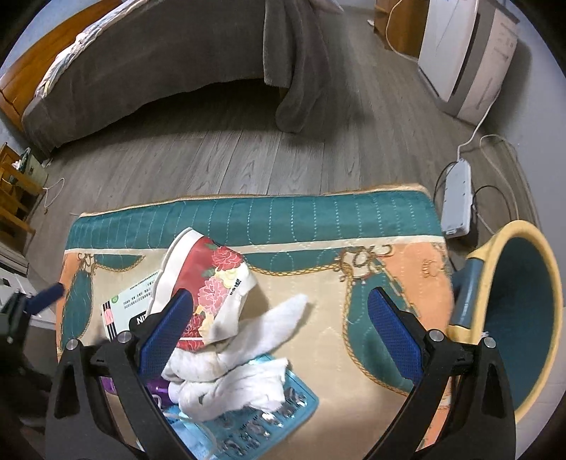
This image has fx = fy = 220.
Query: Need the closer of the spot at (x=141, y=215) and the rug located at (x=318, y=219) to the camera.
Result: rug located at (x=318, y=219)
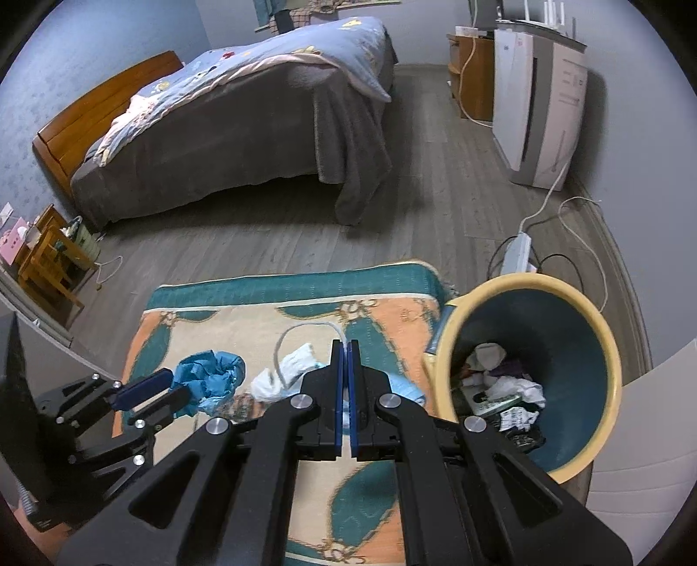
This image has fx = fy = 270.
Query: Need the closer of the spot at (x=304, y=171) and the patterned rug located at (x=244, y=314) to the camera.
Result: patterned rug located at (x=244, y=314)
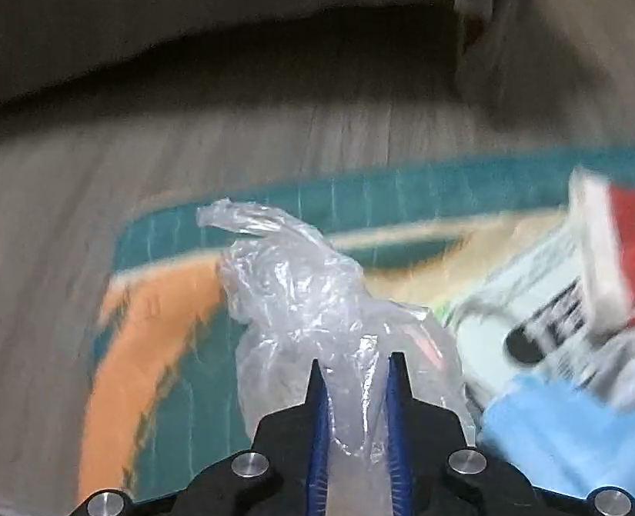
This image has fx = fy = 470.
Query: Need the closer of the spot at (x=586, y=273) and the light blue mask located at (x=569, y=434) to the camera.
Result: light blue mask located at (x=569, y=434)
